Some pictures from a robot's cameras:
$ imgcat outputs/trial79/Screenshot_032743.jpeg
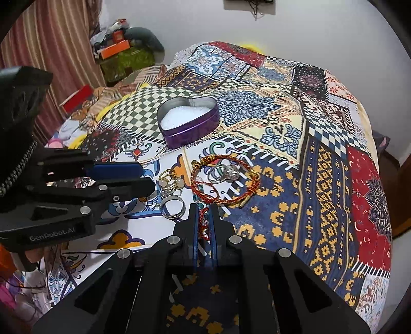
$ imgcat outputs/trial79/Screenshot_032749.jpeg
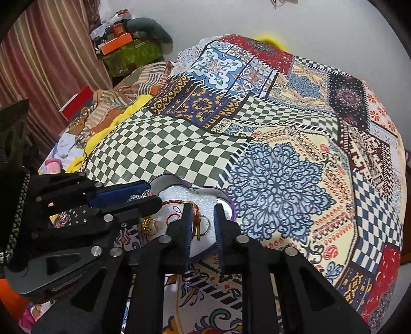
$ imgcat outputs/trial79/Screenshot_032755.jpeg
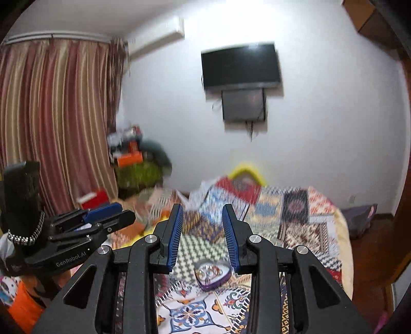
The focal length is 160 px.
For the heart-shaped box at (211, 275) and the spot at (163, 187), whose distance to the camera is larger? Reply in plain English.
Looks like the spot at (163, 187).

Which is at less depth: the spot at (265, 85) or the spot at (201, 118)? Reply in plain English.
I'd say the spot at (265, 85).

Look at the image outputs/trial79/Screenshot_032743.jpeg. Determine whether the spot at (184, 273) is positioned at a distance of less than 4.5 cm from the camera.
no

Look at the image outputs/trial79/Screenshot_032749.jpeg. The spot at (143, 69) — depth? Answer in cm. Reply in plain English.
Its depth is about 82.9 cm.

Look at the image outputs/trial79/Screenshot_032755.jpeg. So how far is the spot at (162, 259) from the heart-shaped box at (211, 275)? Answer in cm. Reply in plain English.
~36.8 cm

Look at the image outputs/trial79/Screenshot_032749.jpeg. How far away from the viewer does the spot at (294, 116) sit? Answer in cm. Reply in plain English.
It's 24.6 cm away.

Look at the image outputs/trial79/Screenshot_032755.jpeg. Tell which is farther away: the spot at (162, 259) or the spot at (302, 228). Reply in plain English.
The spot at (302, 228) is the more distant one.

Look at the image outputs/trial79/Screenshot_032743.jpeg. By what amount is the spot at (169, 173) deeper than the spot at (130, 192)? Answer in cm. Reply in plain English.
The gap is 4.1 cm.

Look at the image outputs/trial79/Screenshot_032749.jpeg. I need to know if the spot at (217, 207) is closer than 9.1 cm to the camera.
no

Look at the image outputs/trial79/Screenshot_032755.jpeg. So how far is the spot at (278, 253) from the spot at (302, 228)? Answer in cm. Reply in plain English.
That's roughly 66.8 cm.

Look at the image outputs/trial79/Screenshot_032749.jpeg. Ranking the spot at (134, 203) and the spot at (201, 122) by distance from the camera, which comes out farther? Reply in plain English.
The spot at (201, 122), by depth.

